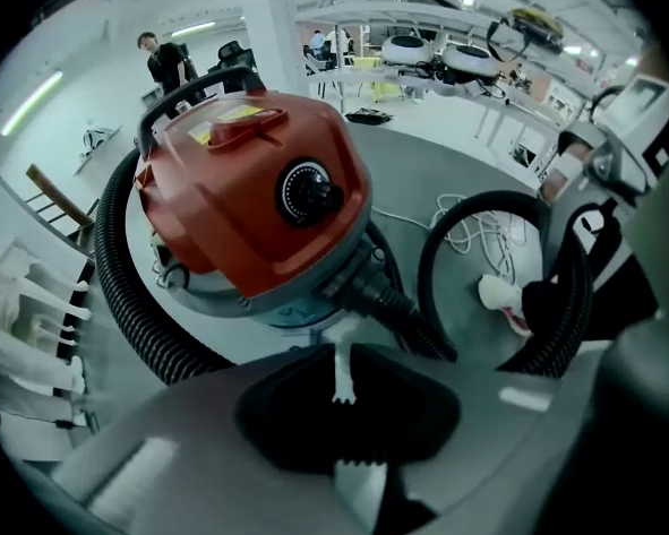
- What depth does the camera see the spot at (327, 316) at?
- About 360 mm from the camera.
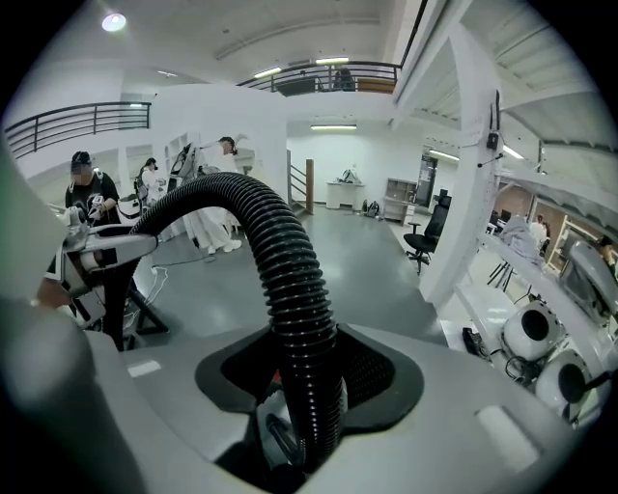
- What depth does the camera see the spot at (407, 219) at?
- About 3932 mm from the camera.
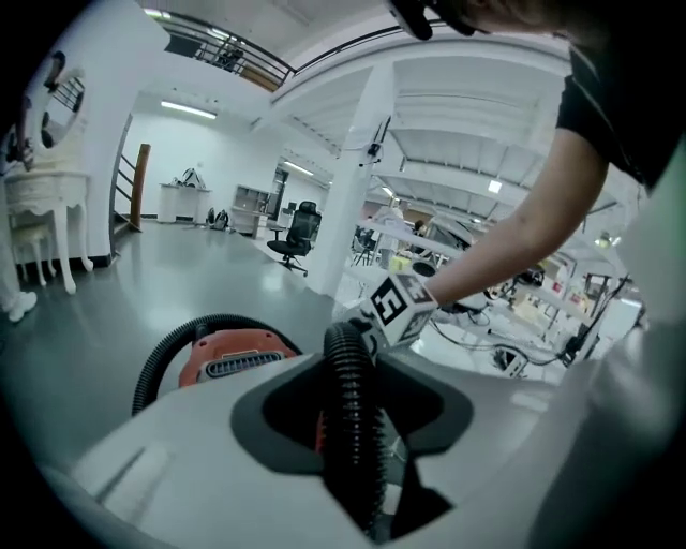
- What depth does the camera see the spot at (426, 203) at?
- About 1499 mm from the camera.
